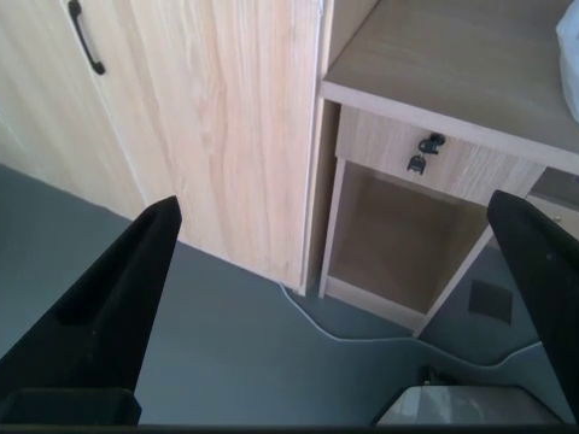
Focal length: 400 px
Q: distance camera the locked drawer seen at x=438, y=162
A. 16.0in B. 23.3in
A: B
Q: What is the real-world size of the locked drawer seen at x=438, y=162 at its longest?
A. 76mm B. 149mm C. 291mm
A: C
